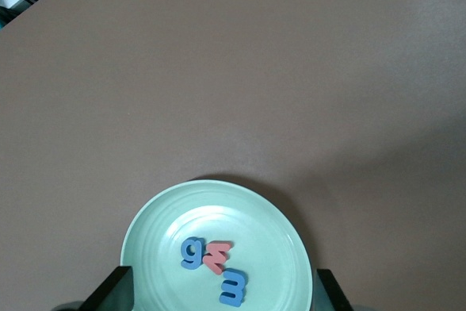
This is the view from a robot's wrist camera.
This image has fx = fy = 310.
Question: Would you say the claw sits to the right of the light blue rounded letter?
(A) No (B) Yes
Answer: (B) Yes

Question: i'm wondering: would 38 cm forward leave the fingertips short of the light blue rounded letter?
(A) Yes (B) No
Answer: (B) No

